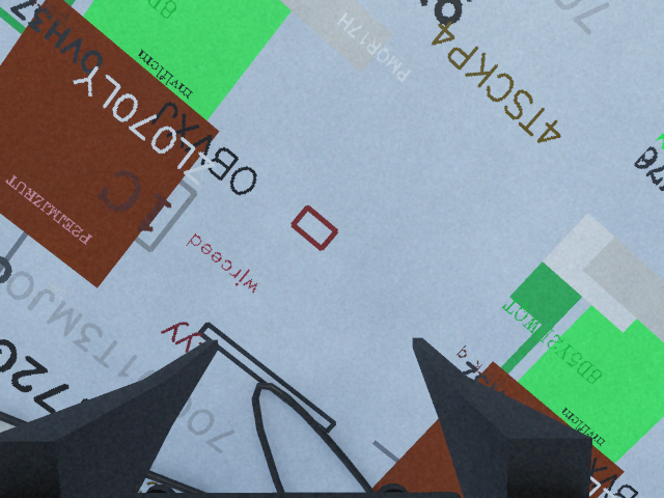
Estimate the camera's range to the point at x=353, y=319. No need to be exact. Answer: 20 centimeters
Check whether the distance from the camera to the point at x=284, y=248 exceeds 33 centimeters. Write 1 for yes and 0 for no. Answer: 0
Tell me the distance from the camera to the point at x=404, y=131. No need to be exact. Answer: 18 centimeters
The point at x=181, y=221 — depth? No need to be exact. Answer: 19 centimeters
